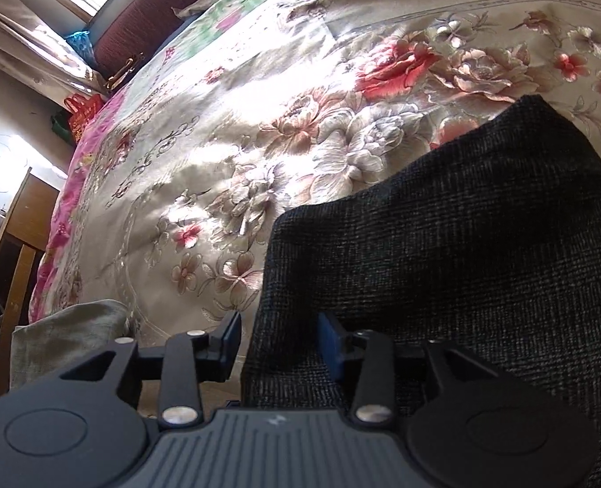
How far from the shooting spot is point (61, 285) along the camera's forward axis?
0.550 m

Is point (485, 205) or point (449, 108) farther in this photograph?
point (449, 108)

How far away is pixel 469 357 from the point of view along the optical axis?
77mm

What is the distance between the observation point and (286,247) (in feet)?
0.639

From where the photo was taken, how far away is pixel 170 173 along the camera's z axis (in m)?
0.433

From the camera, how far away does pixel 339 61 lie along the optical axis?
34.4 centimetres

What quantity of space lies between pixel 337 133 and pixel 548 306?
0.238 m

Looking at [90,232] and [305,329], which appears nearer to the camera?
[305,329]

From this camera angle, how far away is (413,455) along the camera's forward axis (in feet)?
0.149

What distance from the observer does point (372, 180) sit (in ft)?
0.814

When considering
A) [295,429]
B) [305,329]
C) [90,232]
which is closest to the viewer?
[295,429]

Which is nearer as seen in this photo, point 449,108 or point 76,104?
point 449,108

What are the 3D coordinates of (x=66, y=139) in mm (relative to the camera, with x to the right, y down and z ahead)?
(-1745, -791, 1928)

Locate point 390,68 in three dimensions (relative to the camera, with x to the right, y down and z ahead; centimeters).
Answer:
(9.5, -17.8, 29.3)

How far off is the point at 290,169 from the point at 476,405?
276mm

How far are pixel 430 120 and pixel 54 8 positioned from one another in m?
2.584

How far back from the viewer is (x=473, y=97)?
228 mm

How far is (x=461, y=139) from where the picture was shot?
6.56 inches

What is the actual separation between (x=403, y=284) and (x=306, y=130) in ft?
0.727

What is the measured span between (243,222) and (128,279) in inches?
7.29

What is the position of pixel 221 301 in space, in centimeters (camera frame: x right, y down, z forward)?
(-6.6, 4.9, 27.0)

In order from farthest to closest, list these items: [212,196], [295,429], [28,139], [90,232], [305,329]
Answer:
[28,139] > [90,232] > [212,196] > [305,329] > [295,429]

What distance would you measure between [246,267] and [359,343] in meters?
0.186
